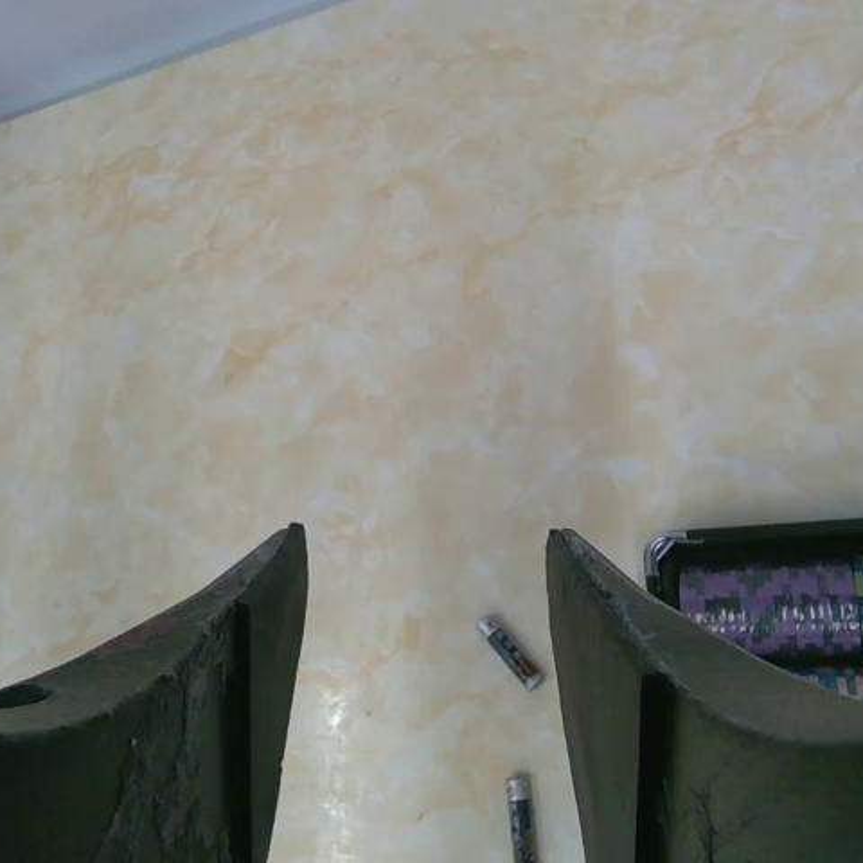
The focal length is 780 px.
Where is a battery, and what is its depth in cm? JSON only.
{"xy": [500, 642], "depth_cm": 38.9}
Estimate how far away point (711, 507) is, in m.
0.37
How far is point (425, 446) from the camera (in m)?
0.44
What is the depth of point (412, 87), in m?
0.50
